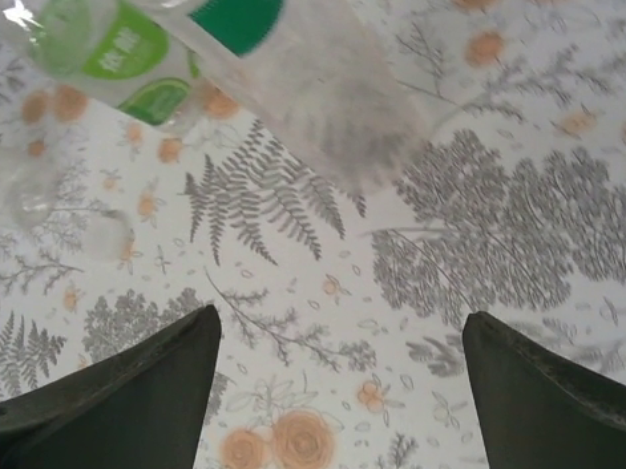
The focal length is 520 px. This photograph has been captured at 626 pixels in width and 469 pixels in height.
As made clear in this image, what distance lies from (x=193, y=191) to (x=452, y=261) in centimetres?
18.4

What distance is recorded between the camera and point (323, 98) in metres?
0.208

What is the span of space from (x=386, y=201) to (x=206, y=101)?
15.1 cm

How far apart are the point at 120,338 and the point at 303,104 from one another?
24.7cm

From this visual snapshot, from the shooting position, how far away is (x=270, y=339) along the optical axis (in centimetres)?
32.2

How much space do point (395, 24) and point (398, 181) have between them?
9.8cm

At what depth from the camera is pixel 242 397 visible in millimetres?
324

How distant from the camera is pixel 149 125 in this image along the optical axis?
0.356m

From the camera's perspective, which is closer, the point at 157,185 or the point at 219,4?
the point at 219,4

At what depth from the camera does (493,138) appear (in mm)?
282

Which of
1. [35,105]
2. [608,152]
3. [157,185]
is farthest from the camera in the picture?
[35,105]

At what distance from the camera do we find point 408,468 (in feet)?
0.899

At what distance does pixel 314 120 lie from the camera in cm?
21.6

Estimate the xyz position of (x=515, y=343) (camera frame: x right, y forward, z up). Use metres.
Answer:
(0.044, 0.110, -0.024)

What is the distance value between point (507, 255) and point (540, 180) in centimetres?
4.3

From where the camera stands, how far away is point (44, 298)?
0.411 metres

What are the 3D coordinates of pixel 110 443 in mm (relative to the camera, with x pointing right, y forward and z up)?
(-32, 84, -33)

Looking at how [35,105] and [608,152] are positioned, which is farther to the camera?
[35,105]

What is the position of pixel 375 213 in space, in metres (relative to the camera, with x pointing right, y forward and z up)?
(0.037, 0.305, 0.012)

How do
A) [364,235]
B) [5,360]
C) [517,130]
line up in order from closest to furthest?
[517,130] < [364,235] < [5,360]

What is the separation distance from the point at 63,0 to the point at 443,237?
0.231 metres

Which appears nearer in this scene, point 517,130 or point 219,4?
point 219,4

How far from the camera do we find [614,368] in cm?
24.0
